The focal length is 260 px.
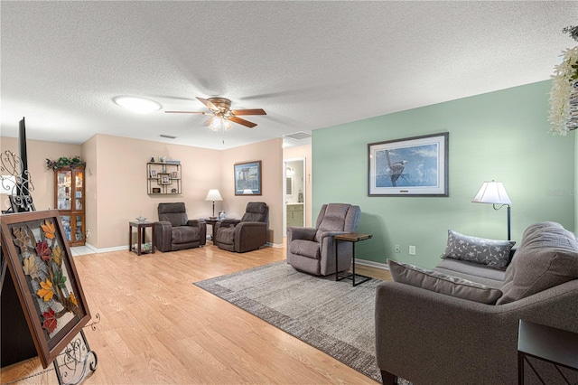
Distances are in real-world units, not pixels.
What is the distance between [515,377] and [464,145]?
3.00m

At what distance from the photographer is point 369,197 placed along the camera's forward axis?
436cm

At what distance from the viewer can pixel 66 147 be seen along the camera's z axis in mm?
6293

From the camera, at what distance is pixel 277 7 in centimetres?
177

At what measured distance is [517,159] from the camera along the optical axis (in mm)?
3088

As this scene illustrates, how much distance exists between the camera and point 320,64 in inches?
100

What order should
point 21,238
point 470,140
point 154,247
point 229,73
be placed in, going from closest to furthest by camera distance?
point 21,238 < point 229,73 < point 470,140 < point 154,247

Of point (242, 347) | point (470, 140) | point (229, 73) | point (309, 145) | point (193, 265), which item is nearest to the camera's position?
point (242, 347)

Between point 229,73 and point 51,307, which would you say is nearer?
point 51,307

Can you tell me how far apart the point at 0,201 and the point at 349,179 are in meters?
6.83

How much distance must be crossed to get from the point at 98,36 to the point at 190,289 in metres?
2.74

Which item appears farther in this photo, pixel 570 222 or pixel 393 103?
pixel 393 103

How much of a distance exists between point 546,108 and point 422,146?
1.31 metres

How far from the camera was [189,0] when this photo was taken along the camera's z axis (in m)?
1.69

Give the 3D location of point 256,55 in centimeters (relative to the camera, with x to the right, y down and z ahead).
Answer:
(-30, -123, 237)

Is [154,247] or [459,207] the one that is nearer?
[459,207]

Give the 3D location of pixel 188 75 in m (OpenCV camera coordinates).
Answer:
(-1.05, -1.22, 2.74)

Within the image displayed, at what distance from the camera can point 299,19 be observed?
74.4 inches

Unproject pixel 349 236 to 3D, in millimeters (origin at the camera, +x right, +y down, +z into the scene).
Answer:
(818, 587, 3525)

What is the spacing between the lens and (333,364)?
1848 mm

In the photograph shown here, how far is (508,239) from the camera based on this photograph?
292cm

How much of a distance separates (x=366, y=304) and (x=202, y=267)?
270 centimetres

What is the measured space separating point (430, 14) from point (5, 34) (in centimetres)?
317
